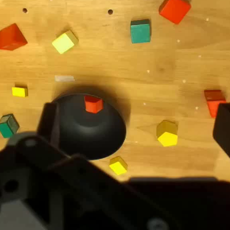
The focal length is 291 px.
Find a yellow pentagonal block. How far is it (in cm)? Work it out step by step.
Pixel: (167, 134)
Edge pixels: (167, 120), (167, 146)
Size in the image = 146 − 120 = 26 px
True size ≈ 5.4 cm
Distance from the camera = focal length × true size ÷ size in the image = 291 × 5.4 ÷ 26 = 60.4 cm
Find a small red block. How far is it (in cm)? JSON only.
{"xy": [94, 105], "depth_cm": 57.8}
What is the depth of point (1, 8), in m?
0.552
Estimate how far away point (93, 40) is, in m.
0.557
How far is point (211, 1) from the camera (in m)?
0.486
